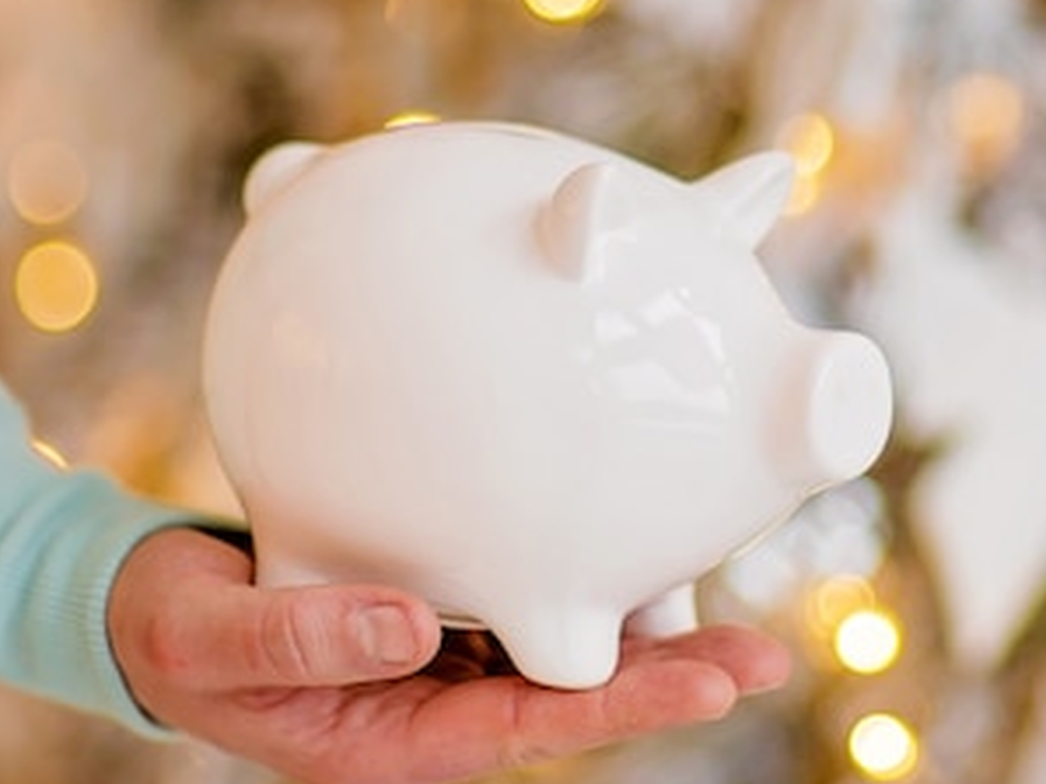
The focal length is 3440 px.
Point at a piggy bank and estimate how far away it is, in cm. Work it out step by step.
Position in the image: (519, 383)
Edge pixels: (211, 327), (883, 439)
Size in the image = sqrt((883 - 211)^2 + (439 - 327)^2) = 681 px
Actual size: about 16.5 cm
Distance from the camera = focal length * actual size / size in the image = 3440 * 16.5 / 681 = 83.3 cm
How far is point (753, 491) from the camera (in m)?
0.84
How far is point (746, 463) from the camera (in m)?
0.84
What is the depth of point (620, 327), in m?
0.82
